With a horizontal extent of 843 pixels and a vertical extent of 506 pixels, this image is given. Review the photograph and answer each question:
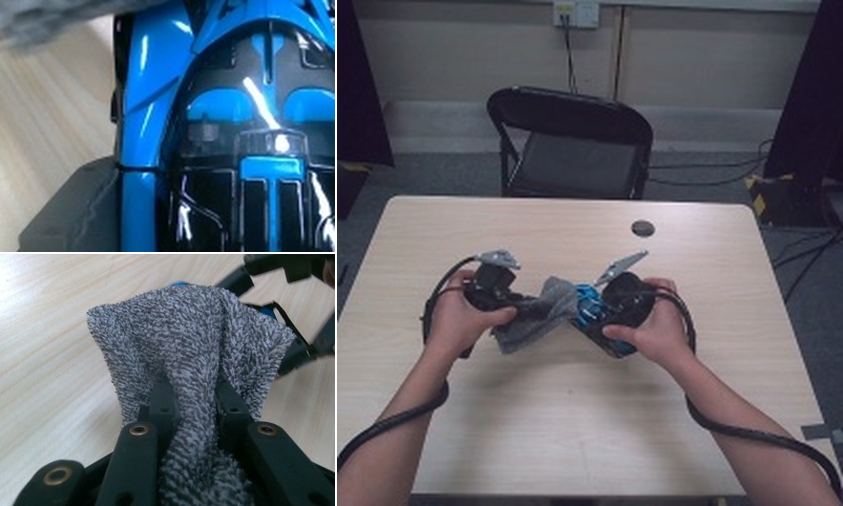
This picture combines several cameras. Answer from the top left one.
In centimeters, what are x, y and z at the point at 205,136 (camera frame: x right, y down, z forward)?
(0.7, 0.2, 8.0)

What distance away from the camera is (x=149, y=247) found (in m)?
0.080

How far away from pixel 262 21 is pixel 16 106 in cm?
12.9

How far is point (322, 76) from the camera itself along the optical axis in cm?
7.9

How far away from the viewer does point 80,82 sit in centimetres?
18.5

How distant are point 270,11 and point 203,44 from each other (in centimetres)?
1.4

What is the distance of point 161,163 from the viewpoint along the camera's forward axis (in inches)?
3.25

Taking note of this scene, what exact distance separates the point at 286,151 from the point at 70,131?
117mm

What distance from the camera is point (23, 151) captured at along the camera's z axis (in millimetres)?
176

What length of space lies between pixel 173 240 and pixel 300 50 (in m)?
0.043

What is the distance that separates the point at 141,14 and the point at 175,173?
3.2 centimetres

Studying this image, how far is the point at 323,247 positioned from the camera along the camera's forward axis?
0.072m

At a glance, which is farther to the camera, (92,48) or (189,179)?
(92,48)

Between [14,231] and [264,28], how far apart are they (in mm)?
124

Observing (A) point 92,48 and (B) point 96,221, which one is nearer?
(B) point 96,221

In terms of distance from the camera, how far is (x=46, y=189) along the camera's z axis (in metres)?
0.168

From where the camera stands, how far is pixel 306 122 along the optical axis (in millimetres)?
77

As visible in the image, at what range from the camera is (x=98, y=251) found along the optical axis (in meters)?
0.074

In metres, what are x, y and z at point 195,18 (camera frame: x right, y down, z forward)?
(0.006, -0.021, 0.087)

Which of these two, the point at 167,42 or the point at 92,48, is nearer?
the point at 167,42

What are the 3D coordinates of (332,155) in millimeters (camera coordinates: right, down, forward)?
(30, 5, 74)
